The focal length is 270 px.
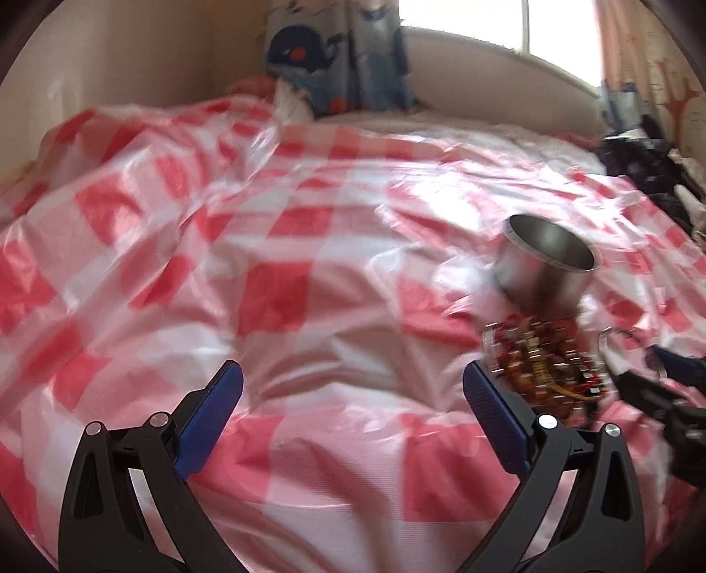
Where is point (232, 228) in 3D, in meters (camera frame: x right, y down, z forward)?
(-0.121, -0.060, 0.254)

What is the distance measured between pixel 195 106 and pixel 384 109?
2.246ft

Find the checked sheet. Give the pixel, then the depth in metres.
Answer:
(264, 282), 0.181 metres

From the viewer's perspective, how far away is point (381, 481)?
3.50 inches

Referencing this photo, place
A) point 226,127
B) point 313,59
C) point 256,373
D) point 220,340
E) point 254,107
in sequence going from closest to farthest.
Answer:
1. point 256,373
2. point 220,340
3. point 226,127
4. point 254,107
5. point 313,59

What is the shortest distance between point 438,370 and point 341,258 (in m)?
0.105

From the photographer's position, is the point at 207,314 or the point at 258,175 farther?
the point at 258,175

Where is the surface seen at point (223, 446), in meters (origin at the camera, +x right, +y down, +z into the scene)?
(-0.059, 0.073, 0.099)

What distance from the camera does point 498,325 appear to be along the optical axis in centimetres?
16.9

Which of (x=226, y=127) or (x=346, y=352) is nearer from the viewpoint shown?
(x=346, y=352)

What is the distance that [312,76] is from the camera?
73.4 cm

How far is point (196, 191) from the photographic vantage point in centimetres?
28.5

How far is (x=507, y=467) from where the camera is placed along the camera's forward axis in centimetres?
6.2

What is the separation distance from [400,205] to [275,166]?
296 millimetres

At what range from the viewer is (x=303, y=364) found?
14.2 cm

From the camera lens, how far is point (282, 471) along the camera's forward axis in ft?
0.307

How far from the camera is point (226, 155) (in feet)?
1.304

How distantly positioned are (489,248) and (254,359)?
23.3cm
